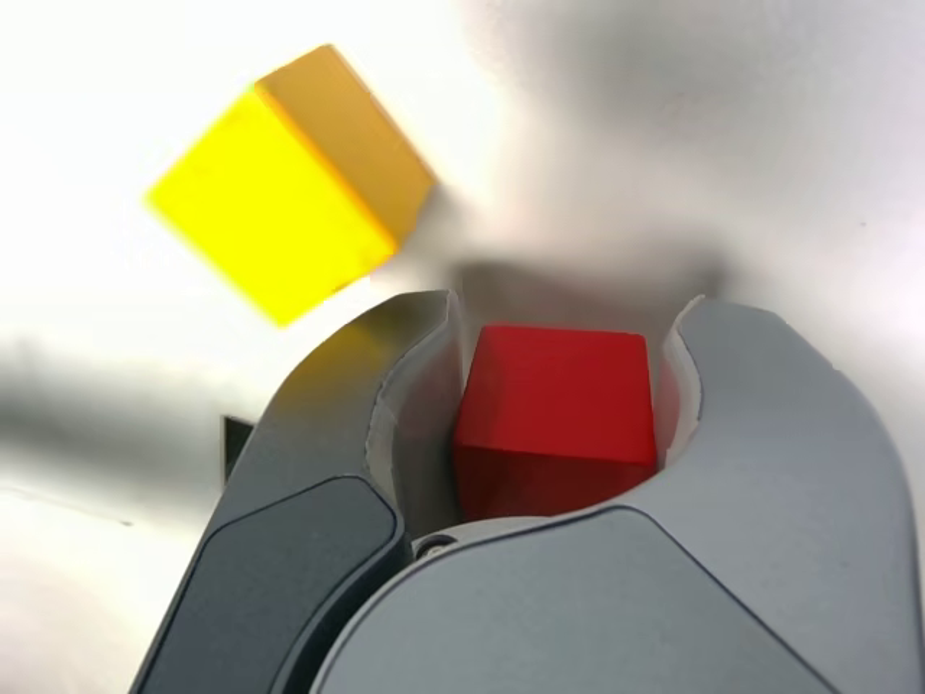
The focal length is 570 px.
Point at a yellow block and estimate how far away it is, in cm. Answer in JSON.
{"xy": [304, 188], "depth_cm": 11.1}
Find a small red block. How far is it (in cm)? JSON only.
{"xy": [554, 437], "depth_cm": 10.7}
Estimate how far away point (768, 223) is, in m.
0.140
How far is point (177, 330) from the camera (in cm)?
19.8
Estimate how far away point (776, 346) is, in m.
0.084
